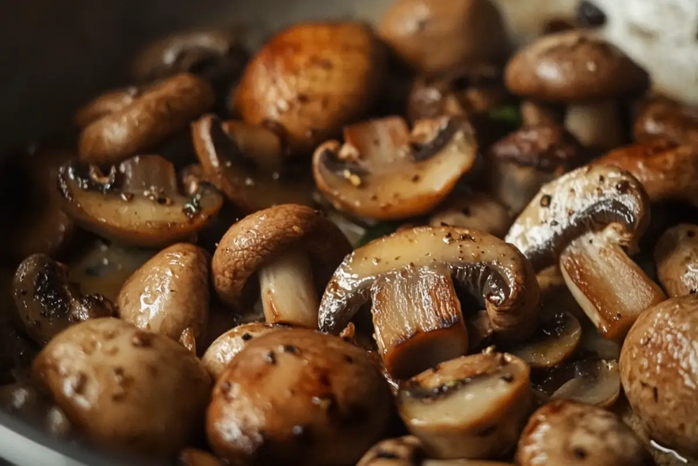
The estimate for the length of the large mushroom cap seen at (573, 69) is 3.3 cm.
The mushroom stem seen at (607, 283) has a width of 1.4 cm.
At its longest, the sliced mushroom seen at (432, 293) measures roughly 4.2 cm.
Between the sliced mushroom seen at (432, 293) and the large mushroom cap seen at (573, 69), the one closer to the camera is the sliced mushroom.
